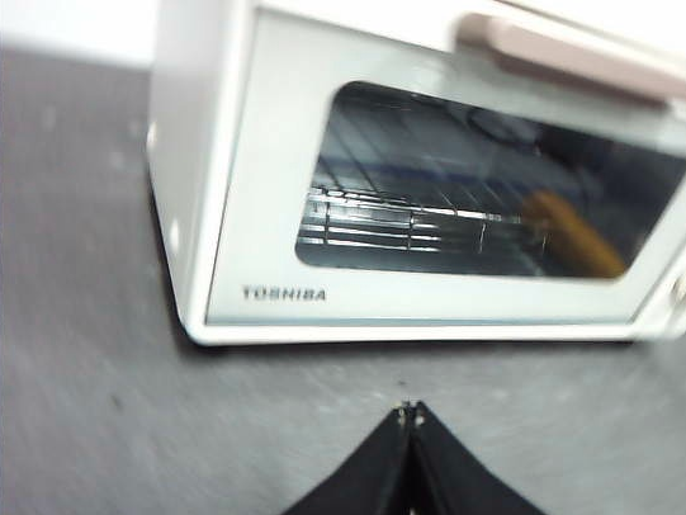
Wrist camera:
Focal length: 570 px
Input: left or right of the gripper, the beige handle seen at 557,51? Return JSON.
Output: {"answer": "right"}
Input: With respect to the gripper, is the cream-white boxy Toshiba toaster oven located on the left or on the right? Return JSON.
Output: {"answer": "right"}
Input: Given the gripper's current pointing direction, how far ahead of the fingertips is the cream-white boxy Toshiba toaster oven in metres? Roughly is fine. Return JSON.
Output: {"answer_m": 0.15}
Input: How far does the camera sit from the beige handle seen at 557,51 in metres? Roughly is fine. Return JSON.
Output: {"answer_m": 0.21}
